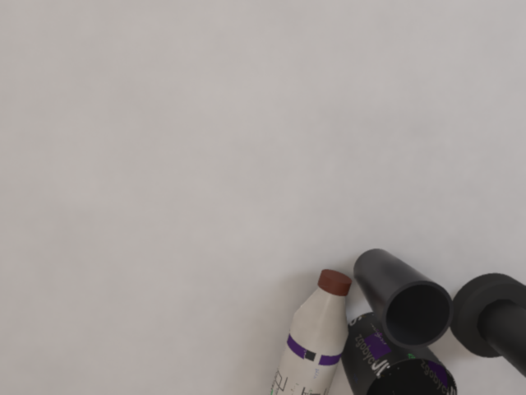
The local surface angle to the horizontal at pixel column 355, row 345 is 87 degrees.
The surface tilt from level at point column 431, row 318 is 86 degrees.
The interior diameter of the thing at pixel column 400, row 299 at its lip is 0.05 meters.
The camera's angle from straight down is 14 degrees.
